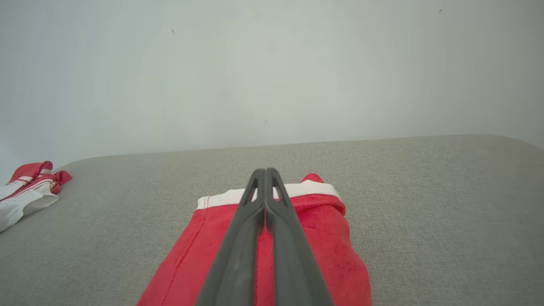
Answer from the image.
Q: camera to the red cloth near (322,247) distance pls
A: Roughly 6.0 inches
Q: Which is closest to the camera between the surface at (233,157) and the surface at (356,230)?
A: The surface at (356,230)
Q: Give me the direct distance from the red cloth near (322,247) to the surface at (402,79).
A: Roughly 18.8 inches
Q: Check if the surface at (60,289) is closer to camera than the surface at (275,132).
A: Yep
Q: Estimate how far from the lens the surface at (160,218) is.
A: Roughly 10.7 inches
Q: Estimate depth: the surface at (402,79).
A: Roughly 18.2 inches
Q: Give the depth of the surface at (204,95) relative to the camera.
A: Roughly 22.0 inches
